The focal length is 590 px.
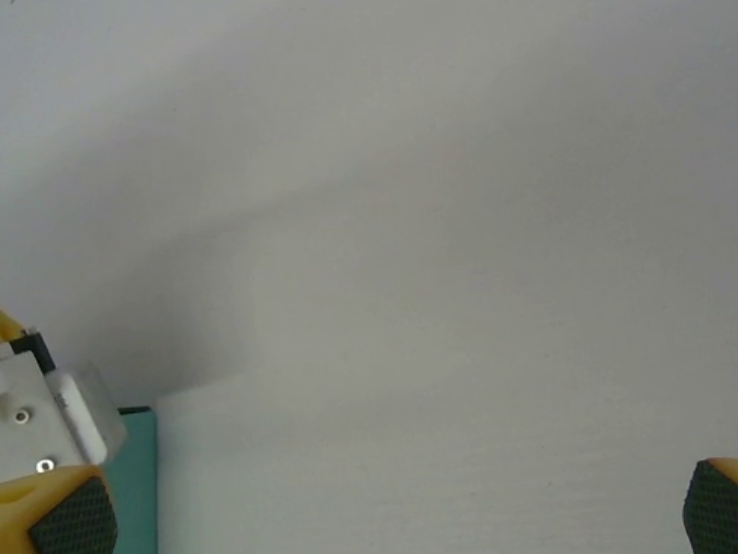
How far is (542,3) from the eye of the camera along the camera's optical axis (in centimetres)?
22.5

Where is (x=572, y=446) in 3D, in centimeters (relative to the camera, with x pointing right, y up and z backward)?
(6.5, -5.4, -18.6)

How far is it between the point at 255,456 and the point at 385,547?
75 mm

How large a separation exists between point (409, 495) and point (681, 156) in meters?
0.151

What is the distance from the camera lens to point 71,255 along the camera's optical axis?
370 mm

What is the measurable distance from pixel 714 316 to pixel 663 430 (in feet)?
0.125

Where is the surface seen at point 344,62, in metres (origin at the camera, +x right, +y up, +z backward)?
(-0.011, 0.102, -0.278)

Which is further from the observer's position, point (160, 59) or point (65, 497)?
point (160, 59)

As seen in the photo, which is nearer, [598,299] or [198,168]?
[598,299]

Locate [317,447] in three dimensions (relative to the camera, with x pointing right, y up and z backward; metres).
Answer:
(-0.021, -0.070, -0.245)

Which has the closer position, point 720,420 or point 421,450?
point 720,420

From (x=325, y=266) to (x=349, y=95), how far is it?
81mm

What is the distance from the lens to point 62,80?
0.417 metres

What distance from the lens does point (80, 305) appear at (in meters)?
0.354

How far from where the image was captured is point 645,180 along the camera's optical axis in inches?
7.62

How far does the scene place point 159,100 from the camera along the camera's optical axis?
0.352m

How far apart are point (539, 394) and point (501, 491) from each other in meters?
0.035

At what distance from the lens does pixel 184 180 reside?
1.068ft

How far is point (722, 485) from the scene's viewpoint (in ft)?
0.272

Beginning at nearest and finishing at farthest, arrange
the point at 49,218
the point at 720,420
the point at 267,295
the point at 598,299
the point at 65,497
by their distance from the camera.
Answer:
the point at 65,497 < the point at 720,420 < the point at 598,299 < the point at 267,295 < the point at 49,218

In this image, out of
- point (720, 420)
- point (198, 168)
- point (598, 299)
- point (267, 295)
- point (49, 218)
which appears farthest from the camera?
point (49, 218)

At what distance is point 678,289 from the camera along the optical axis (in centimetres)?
18.1

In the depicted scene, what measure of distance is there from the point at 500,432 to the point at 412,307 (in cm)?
5.9
